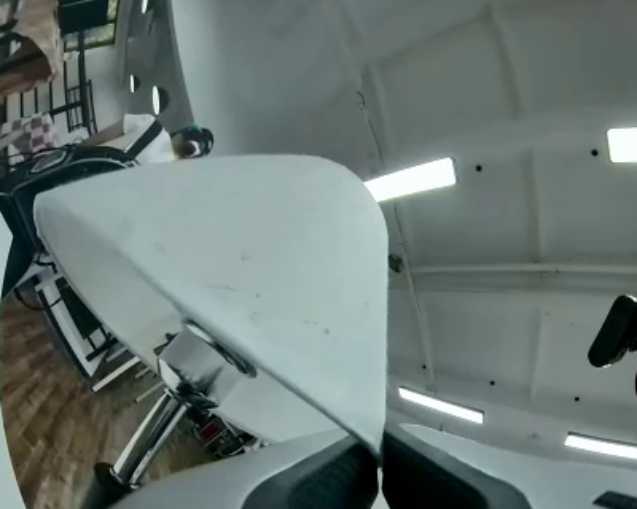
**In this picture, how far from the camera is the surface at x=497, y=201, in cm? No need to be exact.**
Roughly 194 cm from the viewpoint.

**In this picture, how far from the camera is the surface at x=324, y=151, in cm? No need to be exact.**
Roughly 339 cm from the viewpoint.

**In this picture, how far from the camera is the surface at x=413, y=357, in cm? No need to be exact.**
Roughly 310 cm from the viewpoint.

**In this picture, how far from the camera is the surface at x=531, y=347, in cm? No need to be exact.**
Roughly 180 cm from the viewpoint.

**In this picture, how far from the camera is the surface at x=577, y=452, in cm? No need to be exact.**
Roughly 124 cm from the viewpoint.

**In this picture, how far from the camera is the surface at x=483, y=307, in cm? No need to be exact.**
Roughly 218 cm from the viewpoint.

